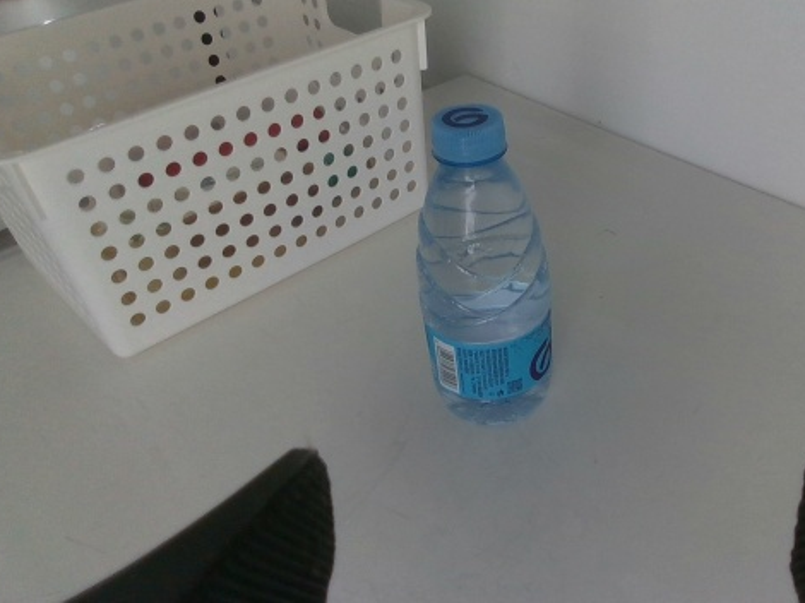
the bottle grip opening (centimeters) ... 5.8
